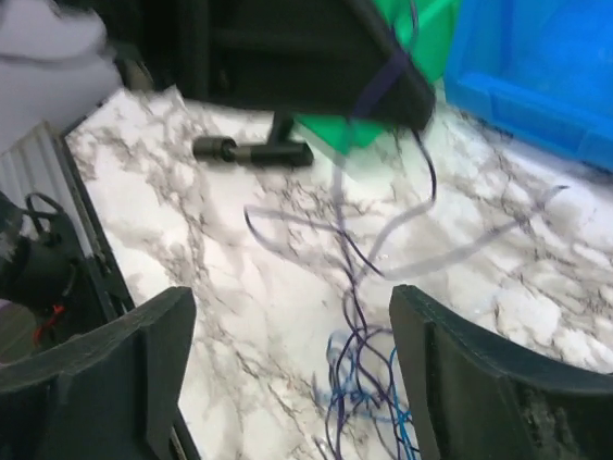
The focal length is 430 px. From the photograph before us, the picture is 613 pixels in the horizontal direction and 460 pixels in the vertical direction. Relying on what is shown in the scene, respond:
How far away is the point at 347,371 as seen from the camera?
0.314 metres

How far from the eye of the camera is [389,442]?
0.283 metres

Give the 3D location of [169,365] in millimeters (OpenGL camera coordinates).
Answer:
(-39, -39, -120)

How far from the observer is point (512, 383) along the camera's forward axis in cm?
6.4

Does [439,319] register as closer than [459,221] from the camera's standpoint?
Yes

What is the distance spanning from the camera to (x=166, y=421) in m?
0.118

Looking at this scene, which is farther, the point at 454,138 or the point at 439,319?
the point at 454,138

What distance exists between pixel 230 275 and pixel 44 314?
212mm

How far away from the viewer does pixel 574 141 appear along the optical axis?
0.289 metres

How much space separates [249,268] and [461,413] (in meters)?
0.312

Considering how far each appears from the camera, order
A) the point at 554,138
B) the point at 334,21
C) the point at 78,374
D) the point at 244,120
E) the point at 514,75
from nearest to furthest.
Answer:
the point at 78,374 < the point at 334,21 < the point at 554,138 < the point at 514,75 < the point at 244,120

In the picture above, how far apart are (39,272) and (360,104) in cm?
38.4

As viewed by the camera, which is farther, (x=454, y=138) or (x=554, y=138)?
(x=454, y=138)

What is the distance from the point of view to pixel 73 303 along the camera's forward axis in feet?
1.420

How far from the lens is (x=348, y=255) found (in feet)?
1.164

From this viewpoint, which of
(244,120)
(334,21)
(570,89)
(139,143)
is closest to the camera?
(334,21)

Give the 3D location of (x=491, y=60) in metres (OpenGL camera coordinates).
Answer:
(0.150, 0.137, -0.345)

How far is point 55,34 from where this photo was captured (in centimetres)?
55.6

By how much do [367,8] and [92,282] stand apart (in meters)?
0.407

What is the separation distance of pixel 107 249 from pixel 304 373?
0.269 metres

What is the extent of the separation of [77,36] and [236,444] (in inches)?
21.63

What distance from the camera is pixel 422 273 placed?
32.6cm

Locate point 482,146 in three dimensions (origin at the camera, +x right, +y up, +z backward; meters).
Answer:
(0.146, 0.069, -0.354)
